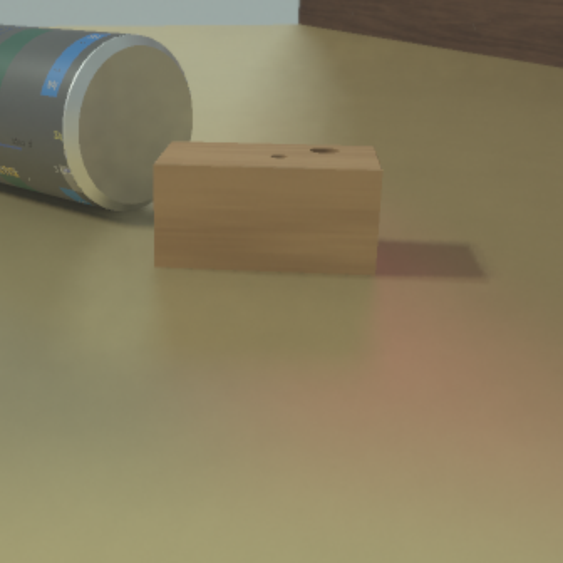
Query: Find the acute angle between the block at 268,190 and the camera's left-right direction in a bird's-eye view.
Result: 2 degrees
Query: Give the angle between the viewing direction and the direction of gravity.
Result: 72 degrees
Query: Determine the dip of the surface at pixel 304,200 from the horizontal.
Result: 90 degrees
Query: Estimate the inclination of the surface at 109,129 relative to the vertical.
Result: 0 degrees
